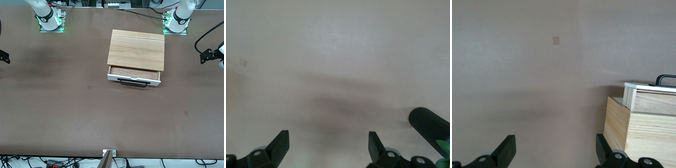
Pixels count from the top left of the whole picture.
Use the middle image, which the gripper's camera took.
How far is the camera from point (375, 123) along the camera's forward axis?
0.573 m

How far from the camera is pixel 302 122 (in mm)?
574

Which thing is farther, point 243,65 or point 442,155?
point 243,65

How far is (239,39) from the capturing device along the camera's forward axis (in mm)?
504

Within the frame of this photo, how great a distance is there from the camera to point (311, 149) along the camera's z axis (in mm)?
601

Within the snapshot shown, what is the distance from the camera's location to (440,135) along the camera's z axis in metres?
0.402

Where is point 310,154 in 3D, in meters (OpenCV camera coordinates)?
(-0.129, 0.314, 0.607)

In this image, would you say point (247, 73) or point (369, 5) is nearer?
point (369, 5)

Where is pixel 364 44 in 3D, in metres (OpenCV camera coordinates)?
(0.095, -0.151, 0.505)

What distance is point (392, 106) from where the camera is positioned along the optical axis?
0.557 meters

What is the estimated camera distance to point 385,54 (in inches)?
20.20

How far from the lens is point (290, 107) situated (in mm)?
559

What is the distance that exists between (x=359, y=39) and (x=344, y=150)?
1.551 ft

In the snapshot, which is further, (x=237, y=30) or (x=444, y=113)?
(x=444, y=113)

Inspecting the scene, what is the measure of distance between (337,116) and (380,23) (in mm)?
400

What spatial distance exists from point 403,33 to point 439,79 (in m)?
0.237

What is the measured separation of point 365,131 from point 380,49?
34.4 centimetres
